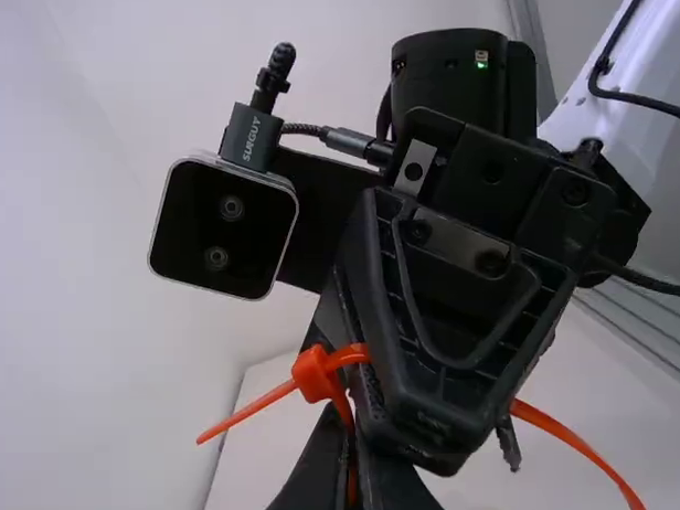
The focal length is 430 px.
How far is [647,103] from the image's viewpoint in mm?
236

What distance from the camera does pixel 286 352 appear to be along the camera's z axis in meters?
0.99

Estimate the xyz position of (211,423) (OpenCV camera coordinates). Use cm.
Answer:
(-23.4, 30.6, 78.1)

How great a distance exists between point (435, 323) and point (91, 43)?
2.948 feet

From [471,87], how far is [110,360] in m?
0.60

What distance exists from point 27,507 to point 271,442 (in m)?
0.36

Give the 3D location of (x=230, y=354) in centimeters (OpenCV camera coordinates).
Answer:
(-24.6, 22.5, 97.1)

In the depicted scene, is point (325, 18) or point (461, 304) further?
point (325, 18)

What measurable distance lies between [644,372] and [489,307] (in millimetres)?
580

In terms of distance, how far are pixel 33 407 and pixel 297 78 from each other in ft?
2.15

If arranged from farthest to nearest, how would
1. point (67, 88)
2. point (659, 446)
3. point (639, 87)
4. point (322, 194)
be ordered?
point (67, 88), point (659, 446), point (639, 87), point (322, 194)

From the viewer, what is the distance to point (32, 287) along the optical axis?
52.8 centimetres

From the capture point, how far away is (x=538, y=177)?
128 mm

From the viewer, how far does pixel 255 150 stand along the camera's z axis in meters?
0.14

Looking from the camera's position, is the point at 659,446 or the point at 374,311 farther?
the point at 659,446

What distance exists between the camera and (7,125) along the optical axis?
1.963 ft

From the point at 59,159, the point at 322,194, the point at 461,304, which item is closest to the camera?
the point at 461,304

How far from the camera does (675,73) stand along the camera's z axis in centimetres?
24.5

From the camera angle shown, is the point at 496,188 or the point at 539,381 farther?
the point at 539,381

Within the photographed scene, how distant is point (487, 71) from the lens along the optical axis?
0.644 ft

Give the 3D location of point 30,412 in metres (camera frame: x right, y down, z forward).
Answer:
(-0.328, 0.167, 0.457)

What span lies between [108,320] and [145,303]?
0.357 ft

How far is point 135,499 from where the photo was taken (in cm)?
53.9
